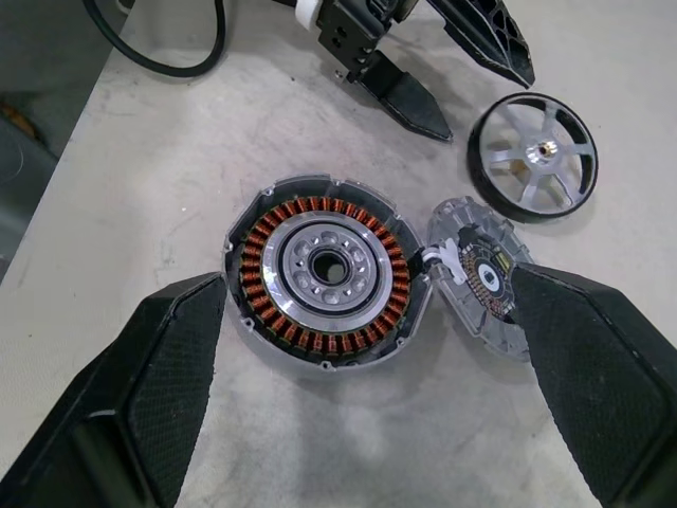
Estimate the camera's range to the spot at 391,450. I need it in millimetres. The distance from the camera to the spot at 391,450 is 172 millimetres.
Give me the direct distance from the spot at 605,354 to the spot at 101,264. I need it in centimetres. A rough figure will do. Measured in 3D, the distance from the spot at 605,354 to the spot at 101,264 is 18 centimetres.
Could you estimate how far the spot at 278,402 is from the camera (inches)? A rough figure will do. Looking through the camera, the spot at 278,402 is about 7 inches away.
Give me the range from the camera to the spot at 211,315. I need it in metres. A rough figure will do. Measured from the camera, the spot at 211,315 is 0.09 metres away.
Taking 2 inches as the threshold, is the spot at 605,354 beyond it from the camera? yes
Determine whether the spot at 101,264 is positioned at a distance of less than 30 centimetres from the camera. yes
